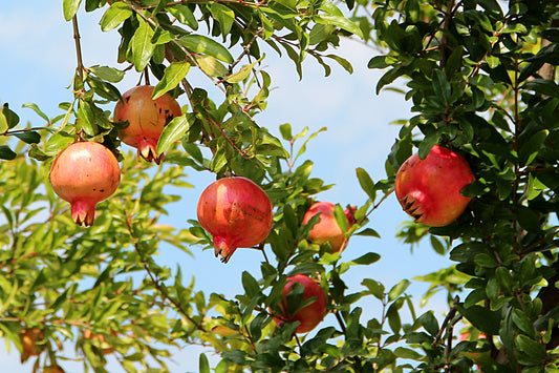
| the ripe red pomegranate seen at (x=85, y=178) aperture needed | 8.5 cm |
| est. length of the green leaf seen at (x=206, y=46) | 6.3 cm |
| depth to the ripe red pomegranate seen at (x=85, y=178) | 121.2 cm |
